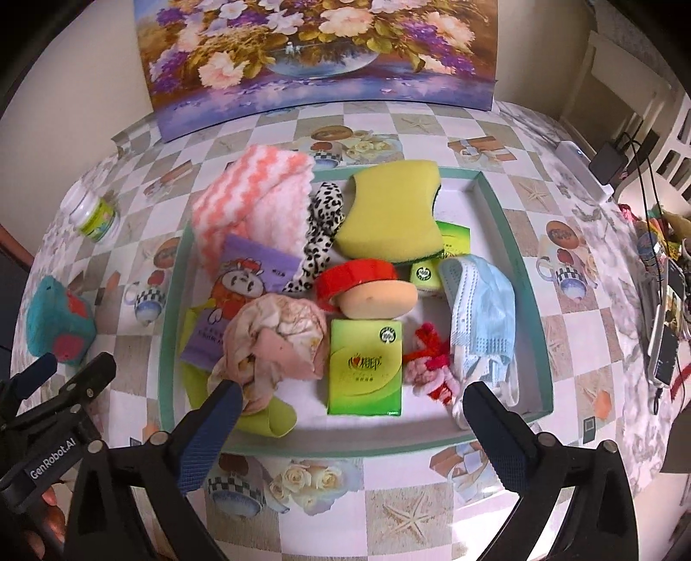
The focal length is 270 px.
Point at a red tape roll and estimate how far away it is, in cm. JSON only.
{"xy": [356, 276], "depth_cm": 15.7}
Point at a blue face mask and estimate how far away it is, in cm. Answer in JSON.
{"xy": [480, 311], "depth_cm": 16.7}
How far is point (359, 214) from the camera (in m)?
0.194
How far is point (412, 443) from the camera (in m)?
0.168
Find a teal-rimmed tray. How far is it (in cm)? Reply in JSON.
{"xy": [518, 276], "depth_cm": 19.1}
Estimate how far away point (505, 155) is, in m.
0.276
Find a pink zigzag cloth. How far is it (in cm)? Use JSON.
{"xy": [251, 203], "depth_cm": 17.3}
